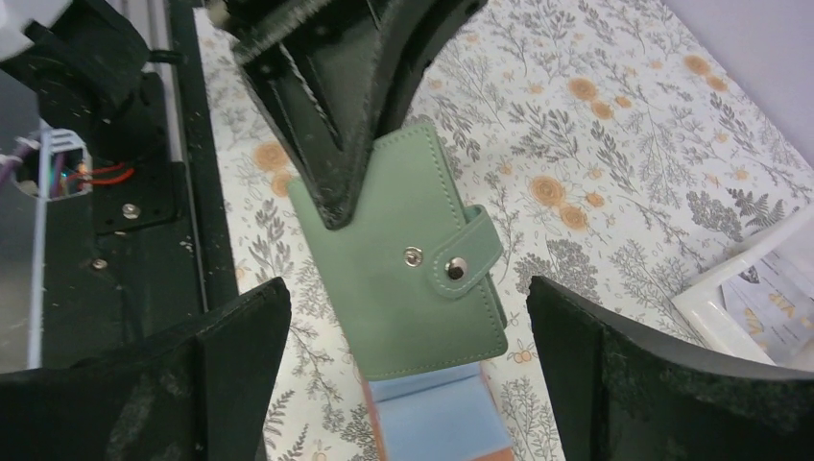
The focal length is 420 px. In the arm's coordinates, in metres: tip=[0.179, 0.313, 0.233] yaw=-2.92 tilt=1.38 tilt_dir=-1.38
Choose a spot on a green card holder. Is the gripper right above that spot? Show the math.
Green card holder: pixel (395, 230)
Going straight down, the gripper lands at: (399, 321)
Gap right in the image: about -0.004 m
Gap up in the image: about 0.033 m
Image right, in the arm's axes = (cos(yaw), sin(yaw)) = (cos(-2.92), sin(-2.92)) = (-0.976, -0.220)
Image up, in the arm's axes = (-sin(yaw), cos(yaw)) = (0.220, -0.976)
Move = gap right * image right + gap up * image up = -0.004 * (-0.976, -0.220) + 0.033 * (0.220, -0.976) = (0.011, -0.031) m
New position = tip + move = (0.179, 0.313) + (0.011, -0.031) = (0.190, 0.282) m
Length of the move = sqrt(0.011^2 + (-0.031)^2) = 0.033 m
Lined up (within 0.02 m)? 0.033 >= 0.02, so no
